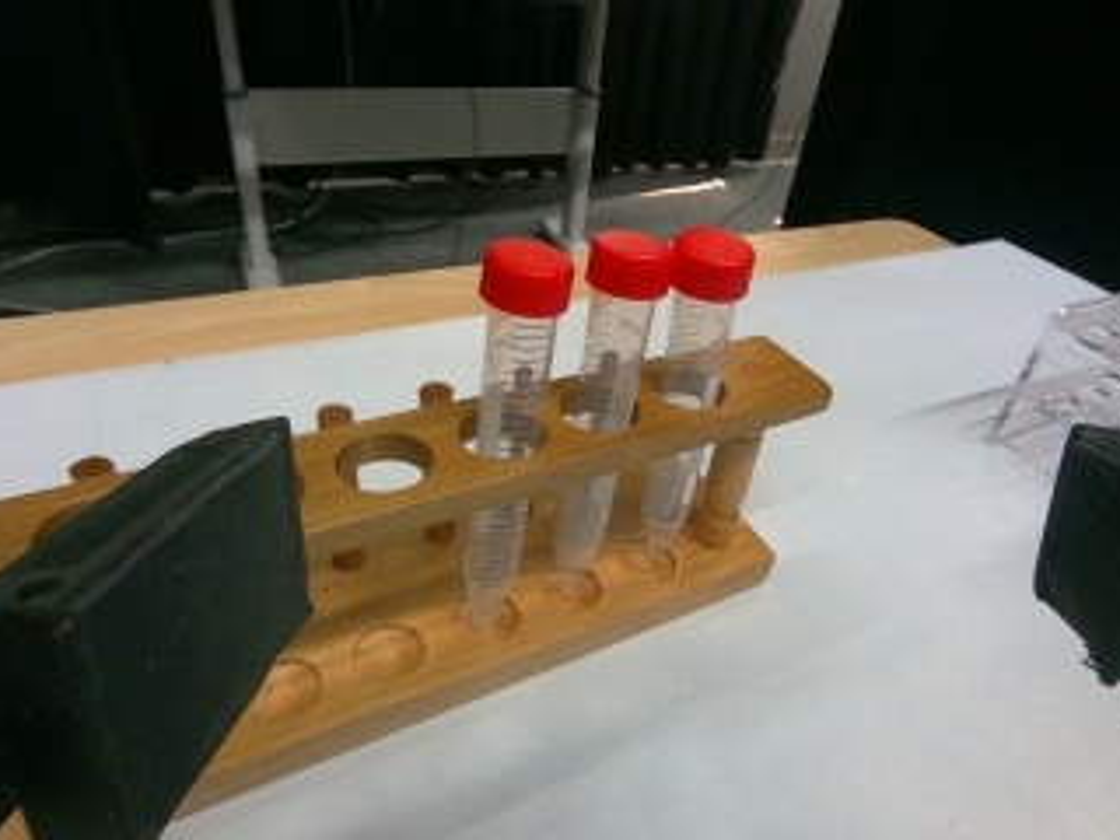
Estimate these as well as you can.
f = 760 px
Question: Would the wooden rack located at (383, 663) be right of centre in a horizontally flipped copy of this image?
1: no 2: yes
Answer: 2

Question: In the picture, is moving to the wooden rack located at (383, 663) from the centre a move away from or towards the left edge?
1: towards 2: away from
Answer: 1

